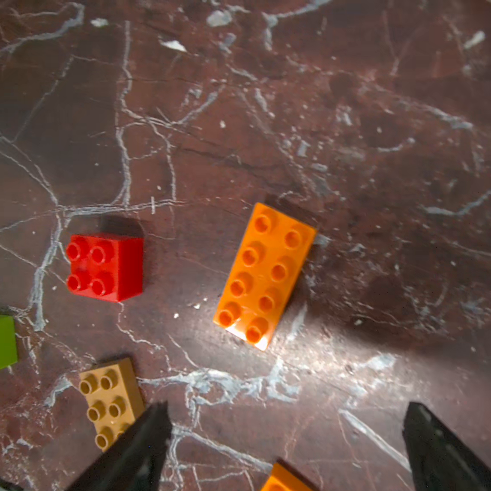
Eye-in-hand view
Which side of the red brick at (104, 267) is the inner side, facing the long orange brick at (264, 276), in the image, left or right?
right
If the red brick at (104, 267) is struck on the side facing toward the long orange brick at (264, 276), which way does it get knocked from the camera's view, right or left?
left
